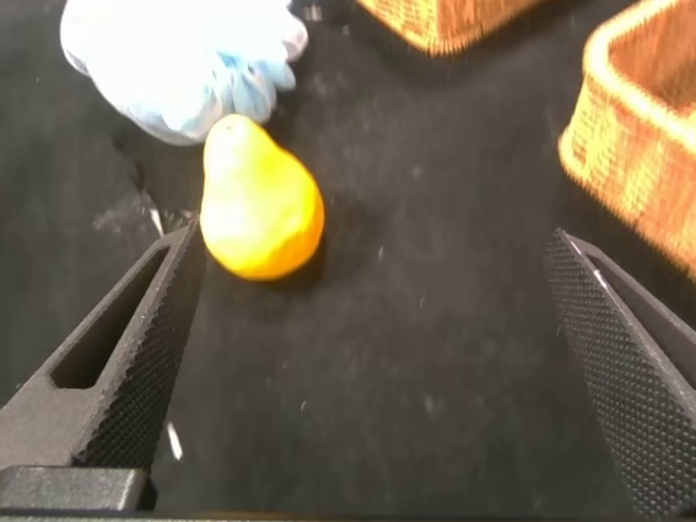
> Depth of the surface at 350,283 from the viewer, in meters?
The surface at 350,283 sits about 0.269 meters away.
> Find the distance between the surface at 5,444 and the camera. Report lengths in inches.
I'd say 2.6 inches.
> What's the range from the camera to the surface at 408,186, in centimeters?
The depth is 29.2 centimeters.
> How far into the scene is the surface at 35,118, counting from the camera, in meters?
0.403 meters from the camera.
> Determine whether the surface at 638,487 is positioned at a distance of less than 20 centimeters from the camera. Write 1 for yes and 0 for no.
1
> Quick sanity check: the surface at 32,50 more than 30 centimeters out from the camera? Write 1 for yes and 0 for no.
1
